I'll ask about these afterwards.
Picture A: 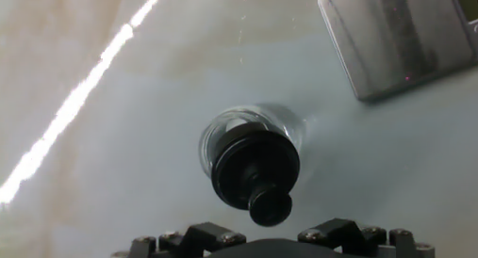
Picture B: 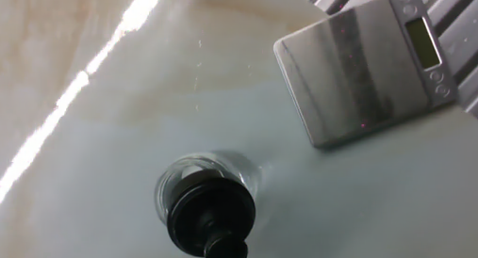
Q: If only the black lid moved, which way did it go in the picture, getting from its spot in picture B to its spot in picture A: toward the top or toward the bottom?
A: Toward the top
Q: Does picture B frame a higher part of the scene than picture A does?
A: Yes
